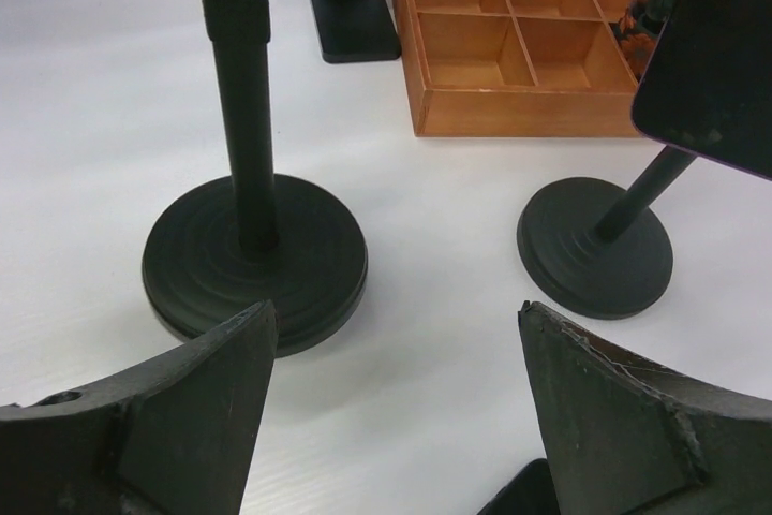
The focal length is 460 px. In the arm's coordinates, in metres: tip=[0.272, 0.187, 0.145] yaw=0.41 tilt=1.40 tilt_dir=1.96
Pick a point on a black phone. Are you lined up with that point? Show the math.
Black phone: pixel (747, 99)
Going straight down, the gripper lands at: (366, 402)
Offset right in the image ≈ 0.122 m
Offset up in the image ≈ 0.073 m
Image right, in the arm's axes = (cos(yaw), sin(yaw)) = (cos(0.41), sin(0.41)) = (0.917, 0.399)
Image up, in the arm's axes = (-sin(yaw), cos(yaw)) = (-0.399, 0.917)
Move = offset right × image right + offset up × image up = 0.122 × (0.917, 0.399) + 0.073 × (-0.399, 0.917) = (0.083, 0.116) m
Goal = tip + move = (0.272, 0.187) + (0.083, 0.116) = (0.355, 0.303) m
Length of the move = √(0.083² + 0.116²) = 0.143 m
Lined up (within 0.02 m)? 0.143 ≥ 0.02, so no
